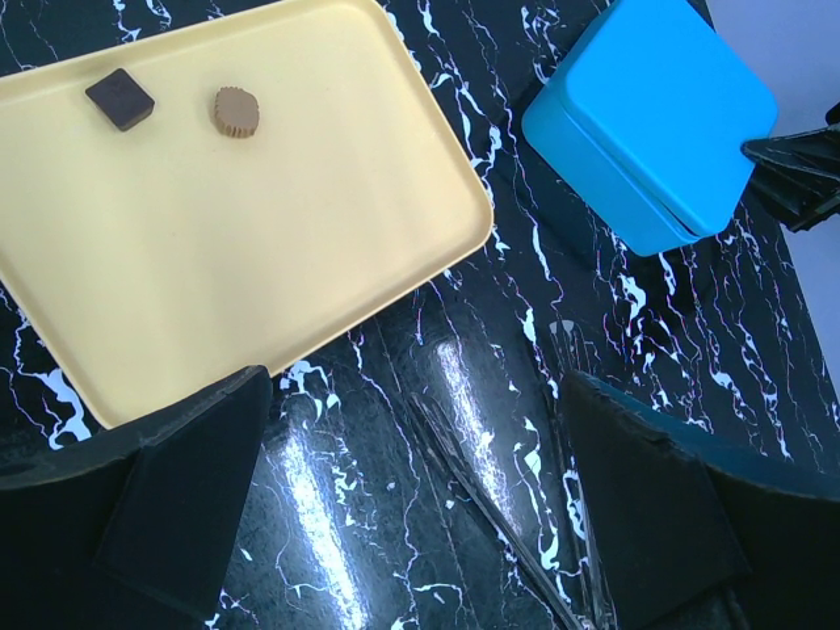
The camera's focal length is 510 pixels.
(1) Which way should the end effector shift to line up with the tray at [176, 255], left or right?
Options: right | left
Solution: left
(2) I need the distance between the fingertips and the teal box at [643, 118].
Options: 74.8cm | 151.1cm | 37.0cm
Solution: 37.0cm
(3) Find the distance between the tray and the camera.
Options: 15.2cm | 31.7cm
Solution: 31.7cm
